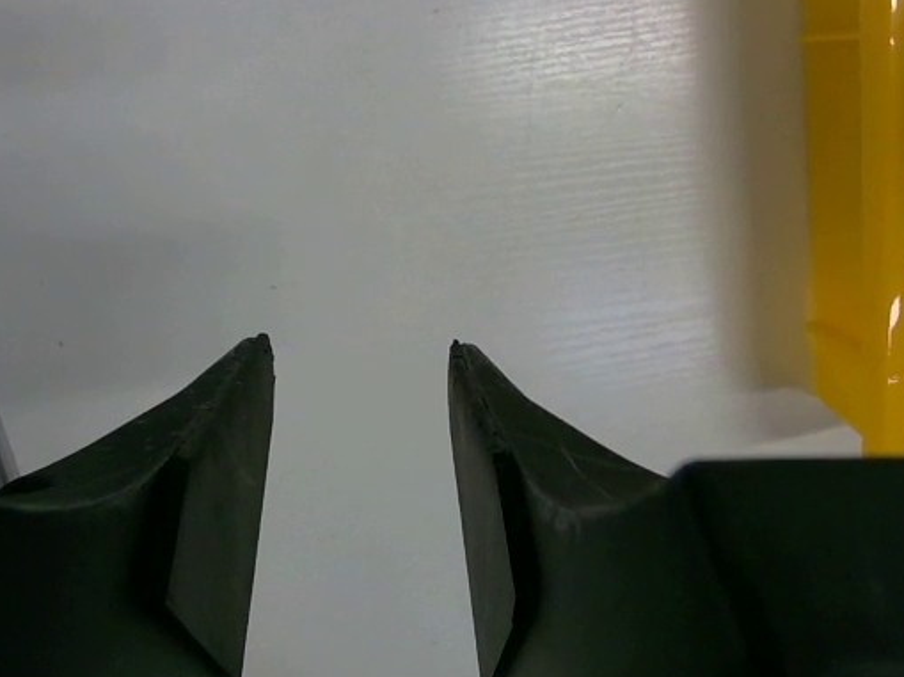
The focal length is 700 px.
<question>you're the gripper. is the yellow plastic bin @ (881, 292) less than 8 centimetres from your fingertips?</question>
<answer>no</answer>
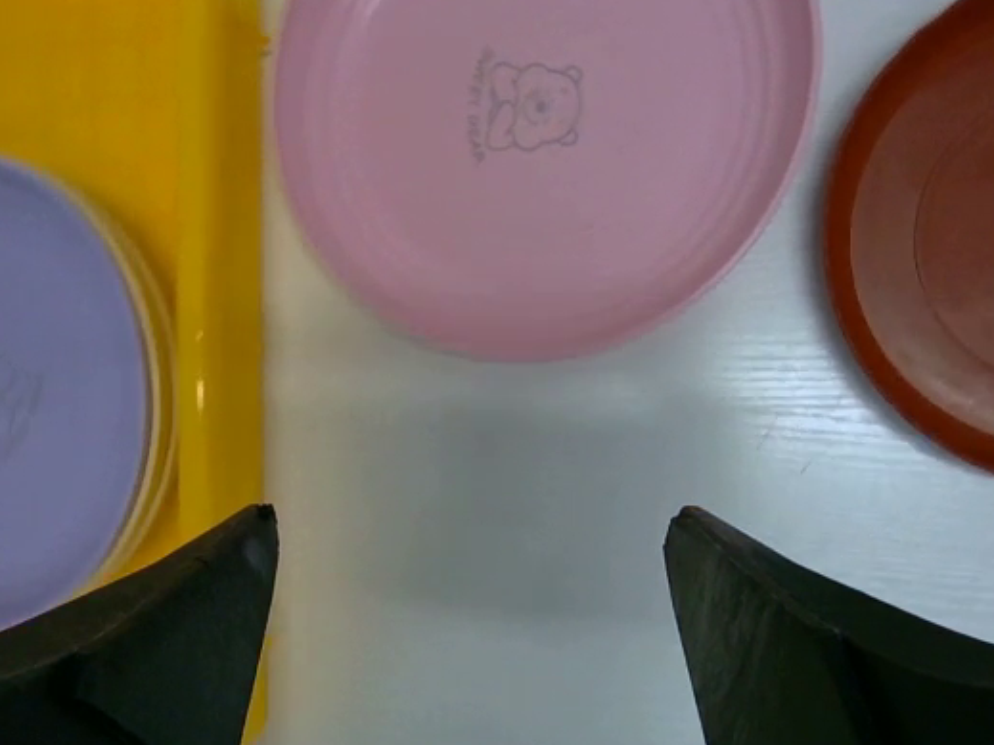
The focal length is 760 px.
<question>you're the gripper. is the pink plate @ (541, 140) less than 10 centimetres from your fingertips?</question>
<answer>no</answer>
